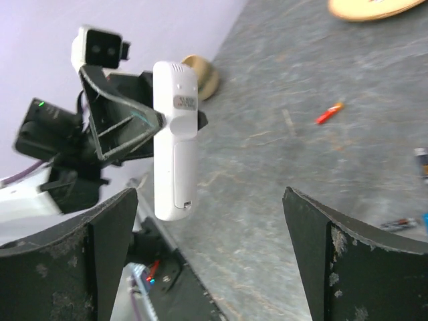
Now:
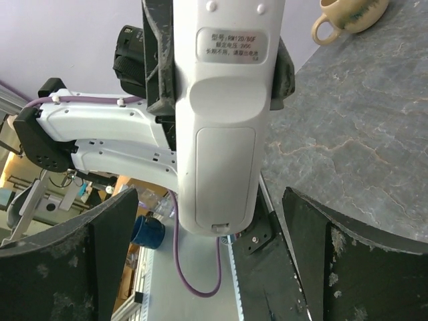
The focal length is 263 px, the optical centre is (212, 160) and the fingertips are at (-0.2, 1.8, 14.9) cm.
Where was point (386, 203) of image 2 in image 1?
[249, 209]
